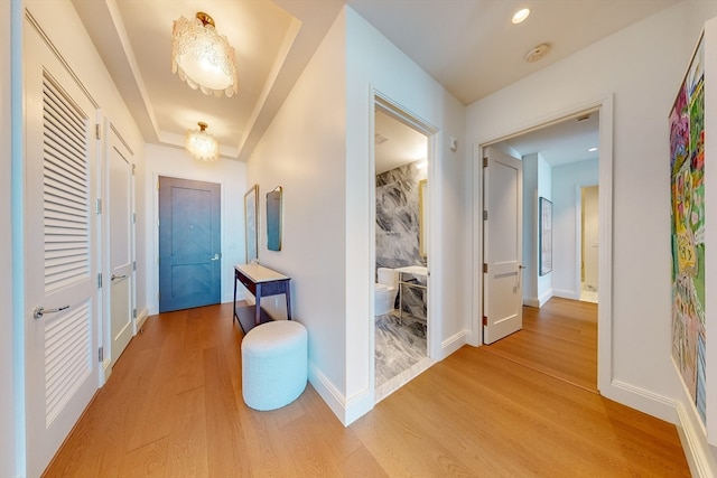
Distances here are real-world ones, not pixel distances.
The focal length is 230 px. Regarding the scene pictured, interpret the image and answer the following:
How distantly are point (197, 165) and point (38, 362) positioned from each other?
11.2 feet

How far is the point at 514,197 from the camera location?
2.78 m

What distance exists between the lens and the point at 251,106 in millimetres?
2736

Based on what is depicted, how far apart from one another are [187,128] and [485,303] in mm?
4539

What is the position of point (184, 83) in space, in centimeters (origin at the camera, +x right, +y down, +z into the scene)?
(-182, -163, 237)

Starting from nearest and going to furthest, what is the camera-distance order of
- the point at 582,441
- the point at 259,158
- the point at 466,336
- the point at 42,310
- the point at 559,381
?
the point at 42,310 < the point at 582,441 < the point at 559,381 < the point at 466,336 < the point at 259,158

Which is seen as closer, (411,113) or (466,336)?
(411,113)

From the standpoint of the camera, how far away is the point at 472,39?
1.70 metres

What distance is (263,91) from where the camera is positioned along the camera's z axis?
2393mm

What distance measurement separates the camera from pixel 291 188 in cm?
221

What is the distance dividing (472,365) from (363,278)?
4.75 ft

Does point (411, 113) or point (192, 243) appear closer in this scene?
point (411, 113)

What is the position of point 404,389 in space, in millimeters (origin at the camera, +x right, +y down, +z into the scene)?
(361, 1167, 1768)

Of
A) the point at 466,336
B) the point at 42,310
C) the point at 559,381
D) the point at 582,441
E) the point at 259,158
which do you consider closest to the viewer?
the point at 42,310

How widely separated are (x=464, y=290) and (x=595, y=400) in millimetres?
1168

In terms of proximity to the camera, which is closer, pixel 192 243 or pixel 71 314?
pixel 71 314

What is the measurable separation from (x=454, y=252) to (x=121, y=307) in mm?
3404

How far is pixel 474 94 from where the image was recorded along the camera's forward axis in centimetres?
232

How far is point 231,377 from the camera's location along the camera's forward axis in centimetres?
191

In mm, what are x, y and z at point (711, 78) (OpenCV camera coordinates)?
(1185, -537, 762)

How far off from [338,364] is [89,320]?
1.78m

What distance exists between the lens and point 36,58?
1107mm

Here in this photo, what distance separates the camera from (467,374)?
1.95 meters
